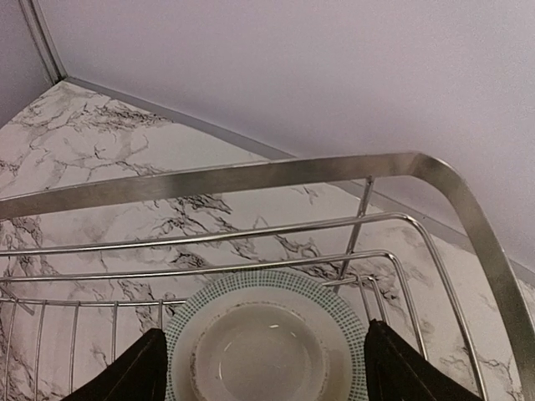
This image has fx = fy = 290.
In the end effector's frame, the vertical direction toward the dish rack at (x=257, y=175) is up.
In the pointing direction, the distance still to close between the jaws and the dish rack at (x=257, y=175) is 3.5 centimetres.
